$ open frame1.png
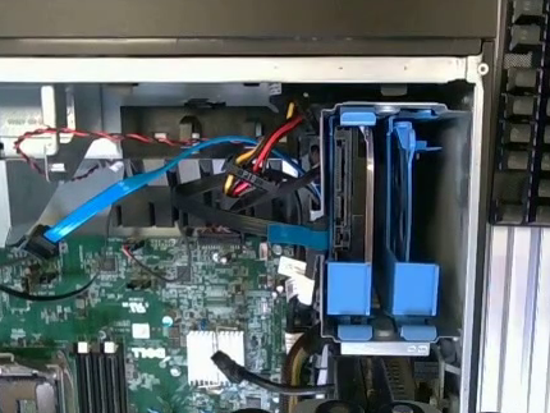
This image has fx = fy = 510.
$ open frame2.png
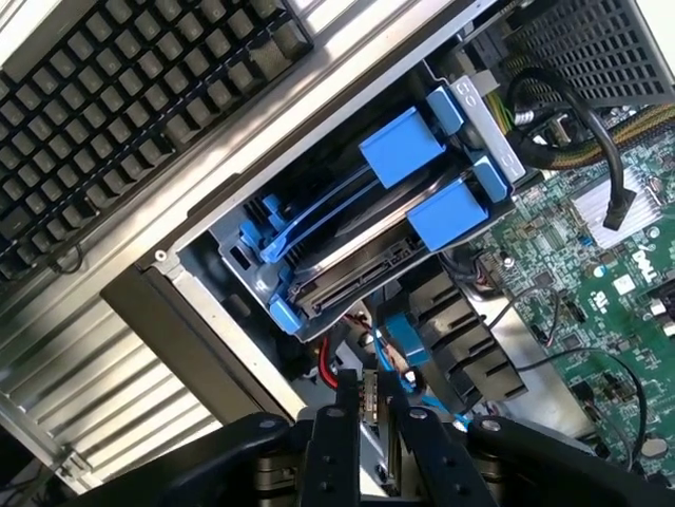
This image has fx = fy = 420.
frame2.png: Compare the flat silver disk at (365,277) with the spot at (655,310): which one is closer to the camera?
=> The flat silver disk at (365,277).
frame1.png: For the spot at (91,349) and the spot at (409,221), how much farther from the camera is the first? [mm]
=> 133 mm.
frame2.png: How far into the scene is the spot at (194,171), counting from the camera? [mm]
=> 329 mm.
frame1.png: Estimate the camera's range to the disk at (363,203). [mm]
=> 240 mm.
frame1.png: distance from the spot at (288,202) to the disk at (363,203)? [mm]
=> 71 mm.
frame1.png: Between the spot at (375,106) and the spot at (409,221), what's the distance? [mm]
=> 64 mm.
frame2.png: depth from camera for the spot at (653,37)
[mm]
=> 130 mm.
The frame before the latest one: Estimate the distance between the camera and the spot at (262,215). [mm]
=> 299 mm.
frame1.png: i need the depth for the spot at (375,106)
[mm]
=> 234 mm.
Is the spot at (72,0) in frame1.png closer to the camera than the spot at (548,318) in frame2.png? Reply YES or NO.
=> YES.
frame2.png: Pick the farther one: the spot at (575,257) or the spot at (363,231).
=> The spot at (575,257).
